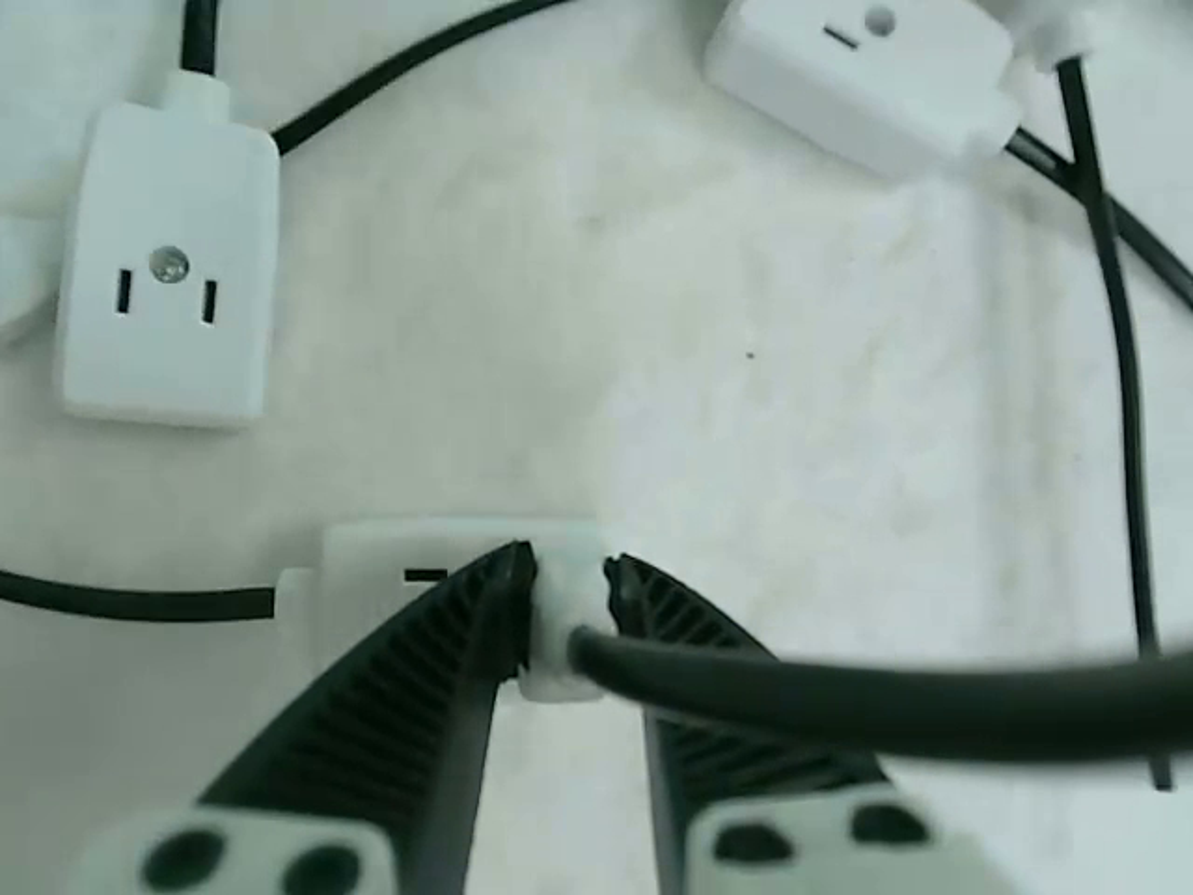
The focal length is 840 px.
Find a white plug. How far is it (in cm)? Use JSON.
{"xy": [172, 243], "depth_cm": 12.9}
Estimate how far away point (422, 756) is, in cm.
8.7
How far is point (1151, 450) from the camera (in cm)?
16.6
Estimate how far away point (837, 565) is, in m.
0.160
